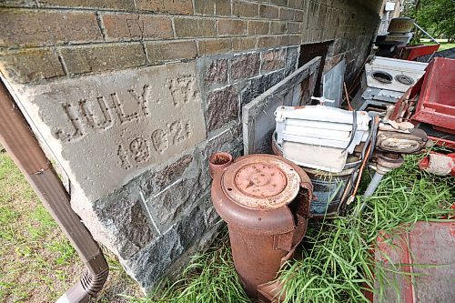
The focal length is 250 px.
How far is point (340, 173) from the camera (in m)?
1.266
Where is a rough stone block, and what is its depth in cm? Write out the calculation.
Location: (116, 122)
Endpoints: (44, 136), (200, 107)
Span in the image = √((200 − 44)² + (136 − 107)²) = 159 px
Physical span ≈ 53.9 cm
Distance from the camera = focal length × physical span ÷ span in the image = 250 × 53.9 ÷ 159 = 84.7 cm
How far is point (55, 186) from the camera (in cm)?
81.6
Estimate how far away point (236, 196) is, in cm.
94.7
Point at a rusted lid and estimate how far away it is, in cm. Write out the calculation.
Location: (261, 182)
Endpoints: (221, 181), (299, 184)
Span in the image = √((299 − 221)² + (184 − 181)²) = 78 px
Physical span ≈ 31.4 cm
Distance from the camera = focal length × physical span ÷ span in the image = 250 × 31.4 ÷ 78 = 100.6 cm
